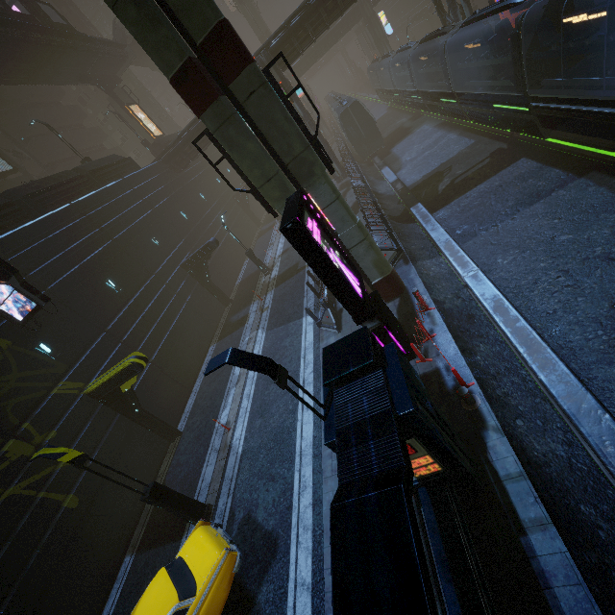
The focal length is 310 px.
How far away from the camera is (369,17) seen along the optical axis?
1775 inches

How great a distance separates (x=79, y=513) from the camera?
1169cm

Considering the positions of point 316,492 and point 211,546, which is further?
point 316,492

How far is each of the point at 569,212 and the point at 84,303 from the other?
22.2 m

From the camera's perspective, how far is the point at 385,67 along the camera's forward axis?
117ft

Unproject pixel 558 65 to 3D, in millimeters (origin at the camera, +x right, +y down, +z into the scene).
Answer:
(9928, -9548, 12148)

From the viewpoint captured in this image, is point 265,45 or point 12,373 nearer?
point 12,373

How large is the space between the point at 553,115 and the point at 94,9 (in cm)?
10861

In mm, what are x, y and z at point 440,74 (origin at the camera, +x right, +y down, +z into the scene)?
(10935, -19147, 25266)

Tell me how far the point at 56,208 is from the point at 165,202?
9.33m

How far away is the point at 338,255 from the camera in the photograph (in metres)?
8.86

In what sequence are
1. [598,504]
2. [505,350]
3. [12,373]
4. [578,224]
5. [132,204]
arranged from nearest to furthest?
[598,504] → [505,350] → [578,224] → [12,373] → [132,204]

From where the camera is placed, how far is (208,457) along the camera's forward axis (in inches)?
520

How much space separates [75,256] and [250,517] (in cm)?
1610

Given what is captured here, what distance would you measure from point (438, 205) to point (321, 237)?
1264cm

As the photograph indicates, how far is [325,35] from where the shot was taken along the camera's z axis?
45.8 m

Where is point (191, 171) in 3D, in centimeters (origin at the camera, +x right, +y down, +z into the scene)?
(-1238, -1454, 3288)

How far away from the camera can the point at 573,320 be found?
344 inches

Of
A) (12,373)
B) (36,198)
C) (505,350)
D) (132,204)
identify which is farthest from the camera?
(132,204)

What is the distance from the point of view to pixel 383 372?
222 inches

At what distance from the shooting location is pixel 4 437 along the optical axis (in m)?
11.2

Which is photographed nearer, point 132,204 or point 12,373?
point 12,373

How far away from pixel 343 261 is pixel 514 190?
10921 mm
